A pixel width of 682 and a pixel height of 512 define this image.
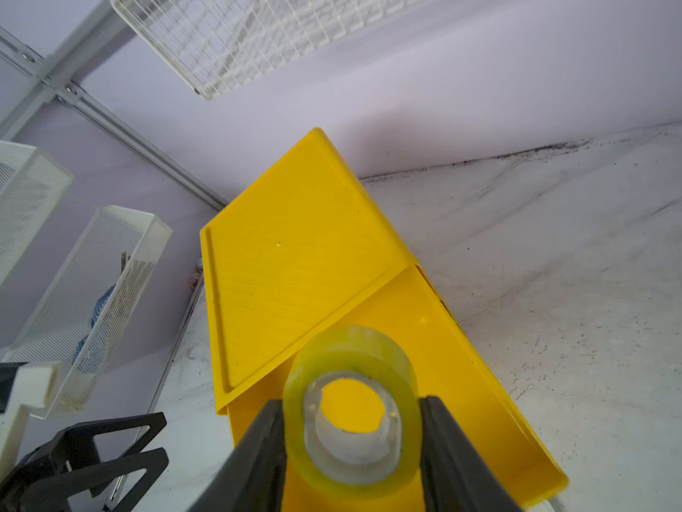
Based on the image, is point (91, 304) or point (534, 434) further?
point (91, 304)

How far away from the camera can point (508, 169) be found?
1.395ft

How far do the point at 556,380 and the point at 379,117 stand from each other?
15.28 inches

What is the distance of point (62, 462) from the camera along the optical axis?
26.0 centimetres

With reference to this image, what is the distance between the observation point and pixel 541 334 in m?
0.325

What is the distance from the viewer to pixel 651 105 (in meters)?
0.327

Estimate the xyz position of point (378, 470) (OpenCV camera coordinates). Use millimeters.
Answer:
(12, 61, 89)

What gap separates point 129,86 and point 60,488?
0.570 m

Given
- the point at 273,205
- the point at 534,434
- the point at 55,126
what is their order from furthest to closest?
the point at 55,126, the point at 273,205, the point at 534,434

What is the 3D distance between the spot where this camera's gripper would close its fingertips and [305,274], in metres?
0.152

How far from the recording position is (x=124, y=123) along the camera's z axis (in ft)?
2.016

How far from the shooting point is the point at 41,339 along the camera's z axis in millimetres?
515

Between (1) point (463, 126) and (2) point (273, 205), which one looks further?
(1) point (463, 126)

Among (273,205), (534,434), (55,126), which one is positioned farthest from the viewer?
(55,126)

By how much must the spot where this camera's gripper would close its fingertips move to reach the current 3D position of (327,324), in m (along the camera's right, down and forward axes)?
(-0.013, -0.003, 0.111)

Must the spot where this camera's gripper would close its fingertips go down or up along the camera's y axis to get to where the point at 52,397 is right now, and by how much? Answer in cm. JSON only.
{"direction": "down", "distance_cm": 5.9}

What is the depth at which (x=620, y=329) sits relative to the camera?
0.292 metres

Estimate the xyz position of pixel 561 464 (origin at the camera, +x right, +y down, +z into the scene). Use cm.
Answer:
(21.5, 18.9, 27.7)

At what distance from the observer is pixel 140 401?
66.5 cm

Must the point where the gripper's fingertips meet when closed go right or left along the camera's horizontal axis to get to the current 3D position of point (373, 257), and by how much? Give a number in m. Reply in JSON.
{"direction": "right", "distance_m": 0.020}

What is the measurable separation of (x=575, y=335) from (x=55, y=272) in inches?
32.22

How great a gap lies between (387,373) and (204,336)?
63.3 cm

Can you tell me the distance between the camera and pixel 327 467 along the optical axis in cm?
9.0

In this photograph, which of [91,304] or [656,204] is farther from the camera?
[91,304]

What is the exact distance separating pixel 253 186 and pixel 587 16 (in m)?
0.379

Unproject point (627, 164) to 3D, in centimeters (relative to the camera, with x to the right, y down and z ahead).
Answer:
(36.2, -10.8, 34.8)

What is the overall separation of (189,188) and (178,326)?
32.7 centimetres
